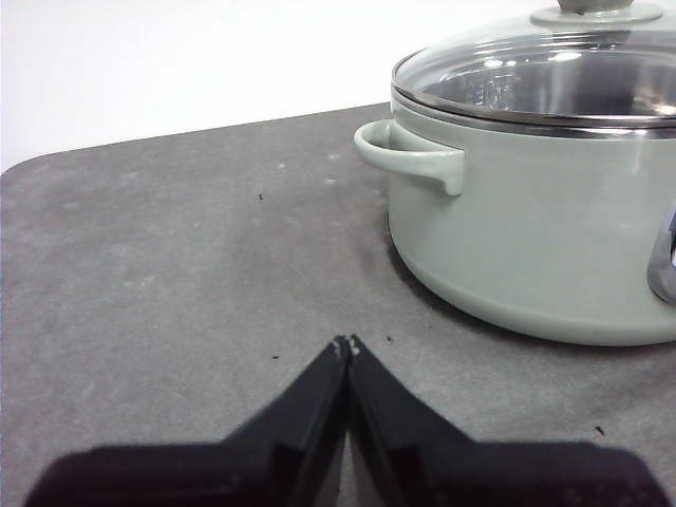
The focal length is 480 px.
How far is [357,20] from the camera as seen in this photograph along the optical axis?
71.9 centimetres

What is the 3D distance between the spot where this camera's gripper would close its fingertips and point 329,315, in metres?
0.202

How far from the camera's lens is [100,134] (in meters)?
0.732

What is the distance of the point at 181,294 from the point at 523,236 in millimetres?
258

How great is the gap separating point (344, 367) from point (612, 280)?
0.178m

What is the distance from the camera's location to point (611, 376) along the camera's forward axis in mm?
263

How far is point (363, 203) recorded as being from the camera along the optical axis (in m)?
0.475

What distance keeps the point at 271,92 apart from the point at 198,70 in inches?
4.40

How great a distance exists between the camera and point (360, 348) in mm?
124

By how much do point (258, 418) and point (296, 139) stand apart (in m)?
0.600

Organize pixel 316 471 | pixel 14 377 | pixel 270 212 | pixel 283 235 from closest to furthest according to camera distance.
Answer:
pixel 316 471
pixel 14 377
pixel 283 235
pixel 270 212

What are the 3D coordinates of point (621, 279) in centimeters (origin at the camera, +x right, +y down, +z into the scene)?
(13.2, 1.2, 23.1)

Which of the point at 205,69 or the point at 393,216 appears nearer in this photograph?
the point at 393,216

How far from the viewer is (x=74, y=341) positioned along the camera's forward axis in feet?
1.105

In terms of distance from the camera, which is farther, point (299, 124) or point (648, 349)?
point (299, 124)

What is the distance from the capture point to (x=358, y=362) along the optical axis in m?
0.111

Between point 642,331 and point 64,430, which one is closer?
point 642,331

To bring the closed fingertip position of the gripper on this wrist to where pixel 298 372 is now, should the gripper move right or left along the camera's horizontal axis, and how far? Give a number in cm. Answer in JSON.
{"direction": "left", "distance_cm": 2.9}

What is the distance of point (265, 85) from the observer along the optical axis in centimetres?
74.4

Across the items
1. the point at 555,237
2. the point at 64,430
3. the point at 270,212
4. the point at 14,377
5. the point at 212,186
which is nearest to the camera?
the point at 555,237

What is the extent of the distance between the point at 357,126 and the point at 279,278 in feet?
1.213

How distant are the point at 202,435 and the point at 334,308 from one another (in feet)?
0.399

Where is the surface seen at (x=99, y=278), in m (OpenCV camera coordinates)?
(-0.207, 0.020, 0.405)

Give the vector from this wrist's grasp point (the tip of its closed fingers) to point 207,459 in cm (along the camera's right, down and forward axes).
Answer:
(-1.6, -0.3, -7.8)

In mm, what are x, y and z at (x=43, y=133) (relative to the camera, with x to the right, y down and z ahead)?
(-446, -178, 713)

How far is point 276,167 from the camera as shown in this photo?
580mm

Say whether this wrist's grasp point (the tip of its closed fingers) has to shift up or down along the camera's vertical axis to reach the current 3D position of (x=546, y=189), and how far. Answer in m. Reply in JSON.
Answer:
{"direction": "up", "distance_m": 0.057}
